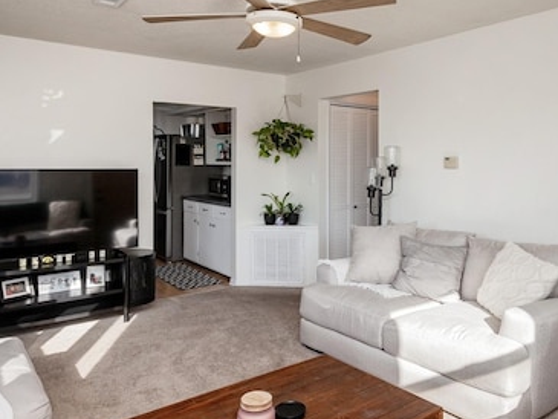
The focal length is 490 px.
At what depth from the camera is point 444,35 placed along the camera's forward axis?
13.4 feet

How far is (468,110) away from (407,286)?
5.27ft

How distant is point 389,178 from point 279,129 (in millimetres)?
1574

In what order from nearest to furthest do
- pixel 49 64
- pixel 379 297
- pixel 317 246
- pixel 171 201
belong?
pixel 379 297 → pixel 49 64 → pixel 317 246 → pixel 171 201

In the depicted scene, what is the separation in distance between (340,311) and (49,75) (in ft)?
11.4

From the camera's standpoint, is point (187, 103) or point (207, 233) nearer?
point (187, 103)

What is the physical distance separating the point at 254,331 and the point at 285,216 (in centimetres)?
190

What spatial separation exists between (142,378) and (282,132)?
323cm

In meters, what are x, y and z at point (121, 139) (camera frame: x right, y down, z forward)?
(-1.60, -0.72, 5.14)

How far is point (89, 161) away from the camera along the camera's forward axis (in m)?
4.99

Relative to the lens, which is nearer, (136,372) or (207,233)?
(136,372)

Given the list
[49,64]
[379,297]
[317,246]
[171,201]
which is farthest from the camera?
[171,201]

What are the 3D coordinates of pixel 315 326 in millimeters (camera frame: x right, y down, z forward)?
(285, 876, 3681)

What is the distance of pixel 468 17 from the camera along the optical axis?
357 cm

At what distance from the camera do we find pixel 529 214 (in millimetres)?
3578

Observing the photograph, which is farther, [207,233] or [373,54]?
[207,233]

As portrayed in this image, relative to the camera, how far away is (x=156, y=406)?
3.00 metres

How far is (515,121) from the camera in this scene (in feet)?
11.9

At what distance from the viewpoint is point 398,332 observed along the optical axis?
9.73 feet

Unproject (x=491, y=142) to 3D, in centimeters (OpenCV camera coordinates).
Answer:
(173, -54, 382)

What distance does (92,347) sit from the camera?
400 centimetres

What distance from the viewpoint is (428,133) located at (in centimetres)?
435

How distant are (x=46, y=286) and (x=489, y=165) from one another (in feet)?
13.1
